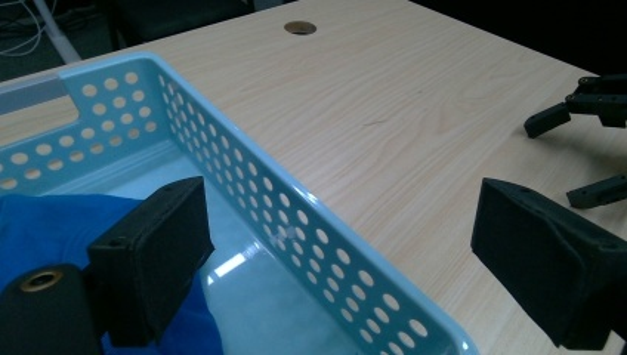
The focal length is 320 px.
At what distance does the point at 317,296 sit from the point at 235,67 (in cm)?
30.7

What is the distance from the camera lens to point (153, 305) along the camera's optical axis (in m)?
0.066

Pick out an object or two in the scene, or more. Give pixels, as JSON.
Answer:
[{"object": "cloth", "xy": [45, 222]}]

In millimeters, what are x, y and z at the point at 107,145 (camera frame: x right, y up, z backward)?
(-171, 27, -265)

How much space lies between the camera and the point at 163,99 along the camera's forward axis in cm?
26.6

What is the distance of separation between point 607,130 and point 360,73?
11.60 inches

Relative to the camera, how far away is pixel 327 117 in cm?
34.6

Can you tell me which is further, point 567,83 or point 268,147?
point 567,83

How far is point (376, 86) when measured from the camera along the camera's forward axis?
0.395 meters

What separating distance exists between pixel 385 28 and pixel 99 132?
432 millimetres

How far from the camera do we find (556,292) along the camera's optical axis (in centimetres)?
6.6

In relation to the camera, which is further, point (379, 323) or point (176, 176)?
point (176, 176)

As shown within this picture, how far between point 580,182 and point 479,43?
0.948 ft

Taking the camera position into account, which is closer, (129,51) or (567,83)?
(129,51)

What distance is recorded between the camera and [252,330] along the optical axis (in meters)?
0.196

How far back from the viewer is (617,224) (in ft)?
0.907

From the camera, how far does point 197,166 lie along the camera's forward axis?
0.277 metres

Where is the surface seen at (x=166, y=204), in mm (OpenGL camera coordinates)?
(-35, -6, -76)
